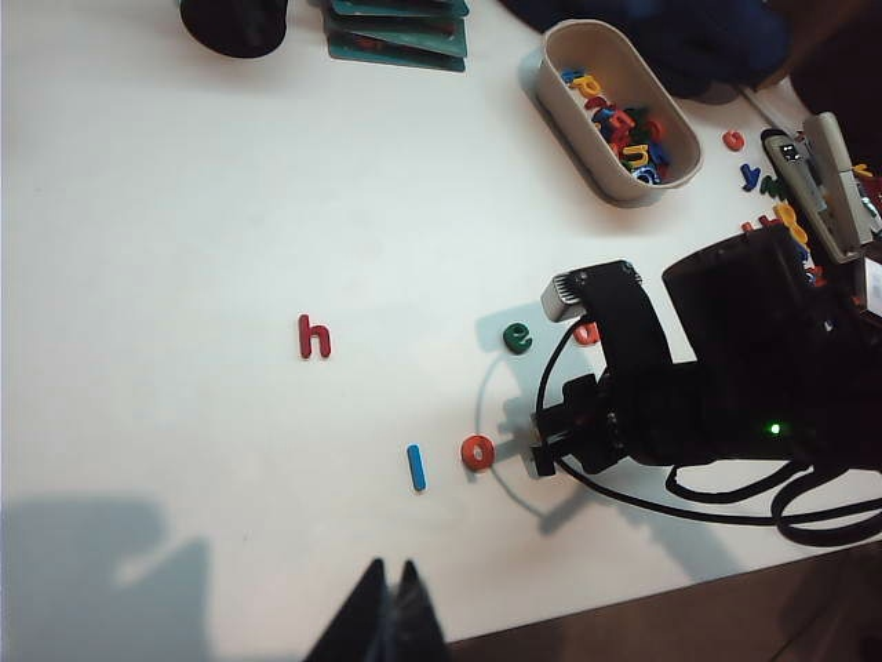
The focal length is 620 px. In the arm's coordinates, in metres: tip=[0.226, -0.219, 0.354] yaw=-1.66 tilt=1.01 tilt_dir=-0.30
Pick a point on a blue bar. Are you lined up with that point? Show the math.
Blue bar: at (415, 461)
Where the gripper would land if lowered vertically: (257, 631)
Error right in the picture ≈ 0.089 m
Error up in the picture ≈ 0.110 m
Picture right, in the arm's axes = (cos(yaw), sin(yaw)) = (cos(-1.66), sin(-1.66)) = (-0.089, -0.996)
Picture up, in the arm's axes = (-sin(yaw), cos(yaw)) = (0.996, -0.089)
Move = error right × picture right + error up × picture up = 0.089 × (-0.089, -0.996) + 0.110 × (0.996, -0.089) = (0.102, -0.098) m
Target = tip + move = (0.226, -0.219) + (0.102, -0.098) = (0.328, -0.317) m
Distance to move = √(0.102² + (-0.098)²) = 0.141 m
Lined up (within 0.02 m)? 0.141 ≥ 0.02, so no
